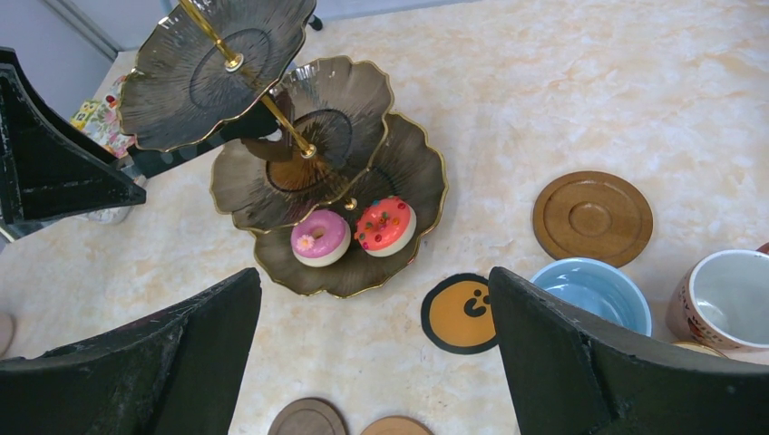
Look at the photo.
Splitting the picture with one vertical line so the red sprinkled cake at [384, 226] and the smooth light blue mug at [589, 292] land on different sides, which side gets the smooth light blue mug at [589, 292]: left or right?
Right.
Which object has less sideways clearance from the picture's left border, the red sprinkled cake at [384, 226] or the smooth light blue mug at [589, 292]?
The red sprinkled cake.
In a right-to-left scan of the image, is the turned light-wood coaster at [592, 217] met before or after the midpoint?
Before.
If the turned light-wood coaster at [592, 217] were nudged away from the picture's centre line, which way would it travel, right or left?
Right.
